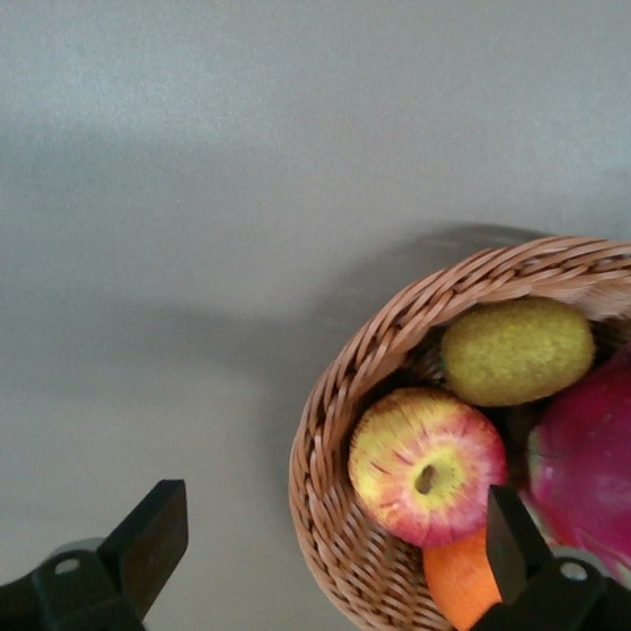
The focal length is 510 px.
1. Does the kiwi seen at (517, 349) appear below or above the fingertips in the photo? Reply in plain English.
The kiwi seen at (517, 349) appears above the fingertips in the photo.
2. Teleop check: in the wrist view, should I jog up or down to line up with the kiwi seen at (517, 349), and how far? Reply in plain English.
The gripper's vertical error to the kiwi seen at (517, 349), expressed in its own frame, is 4.6 centimetres up.
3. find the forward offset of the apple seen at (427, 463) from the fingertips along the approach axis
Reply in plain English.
Moving straight along its axis, the tool tip reaches the level of the apple seen at (427, 463) after 5.7 centimetres.
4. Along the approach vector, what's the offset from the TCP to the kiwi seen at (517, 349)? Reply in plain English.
The along-axis distance from the fingertips to the kiwi seen at (517, 349) works out to 5.1 centimetres.
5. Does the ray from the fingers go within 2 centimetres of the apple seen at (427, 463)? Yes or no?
no
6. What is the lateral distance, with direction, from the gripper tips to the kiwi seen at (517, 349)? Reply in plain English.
Taken left-right from the claw, the kiwi seen at (517, 349) is located 7.1 centimetres right.
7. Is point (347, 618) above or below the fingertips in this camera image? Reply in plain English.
In the camera image, point (347, 618) is below the fingertips.
